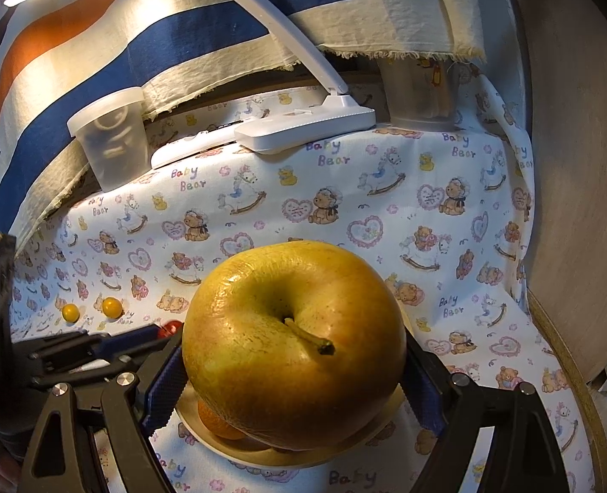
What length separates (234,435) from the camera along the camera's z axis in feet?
0.407

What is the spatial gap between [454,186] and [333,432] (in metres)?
0.236

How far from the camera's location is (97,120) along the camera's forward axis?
18.8 cm

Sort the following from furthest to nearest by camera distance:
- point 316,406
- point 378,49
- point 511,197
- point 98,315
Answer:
point 98,315, point 511,197, point 378,49, point 316,406

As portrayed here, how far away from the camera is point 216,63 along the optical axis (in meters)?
0.235

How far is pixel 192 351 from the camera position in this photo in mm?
75

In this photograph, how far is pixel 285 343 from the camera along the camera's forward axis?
0.235 feet

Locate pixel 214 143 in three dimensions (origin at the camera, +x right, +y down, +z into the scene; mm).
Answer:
(-98, -115, 261)

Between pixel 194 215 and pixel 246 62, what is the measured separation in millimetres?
202

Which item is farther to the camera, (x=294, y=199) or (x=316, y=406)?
(x=294, y=199)

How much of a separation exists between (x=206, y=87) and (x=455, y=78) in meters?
0.266

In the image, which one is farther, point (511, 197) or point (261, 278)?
point (511, 197)

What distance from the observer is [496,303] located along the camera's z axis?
0.236m

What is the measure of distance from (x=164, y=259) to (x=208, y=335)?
240mm

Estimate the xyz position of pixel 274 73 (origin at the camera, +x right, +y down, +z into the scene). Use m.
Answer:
(-0.035, -0.224, 0.281)

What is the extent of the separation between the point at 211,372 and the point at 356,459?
12.9cm

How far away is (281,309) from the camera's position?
0.085m

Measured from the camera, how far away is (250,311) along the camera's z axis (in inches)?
3.12

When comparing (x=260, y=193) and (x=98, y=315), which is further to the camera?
(x=98, y=315)

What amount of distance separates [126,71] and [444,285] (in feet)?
1.502

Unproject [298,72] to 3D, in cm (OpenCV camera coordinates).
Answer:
(-0.5, -22.3, 27.9)

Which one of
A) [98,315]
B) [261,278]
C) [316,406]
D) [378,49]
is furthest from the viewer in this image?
[98,315]

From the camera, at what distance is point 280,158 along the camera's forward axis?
8.54 inches
